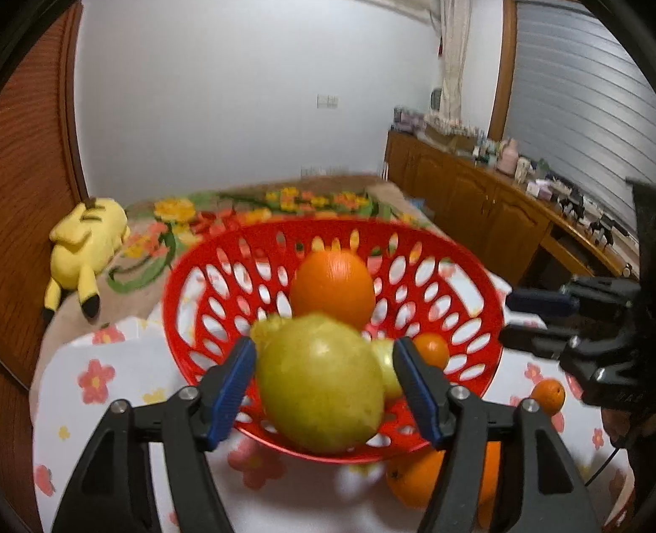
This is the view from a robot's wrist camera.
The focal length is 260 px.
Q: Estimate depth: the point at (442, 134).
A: Approx. 147.3 centimeters.
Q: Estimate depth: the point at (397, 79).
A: Approx. 174.1 centimeters.
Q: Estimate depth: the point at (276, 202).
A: Approx. 113.3 centimeters.
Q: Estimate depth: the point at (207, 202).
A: Approx. 107.2 centimeters.
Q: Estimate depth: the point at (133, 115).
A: Approx. 118.6 centimeters.
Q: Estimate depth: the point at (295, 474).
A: Approx. 14.9 centimeters.
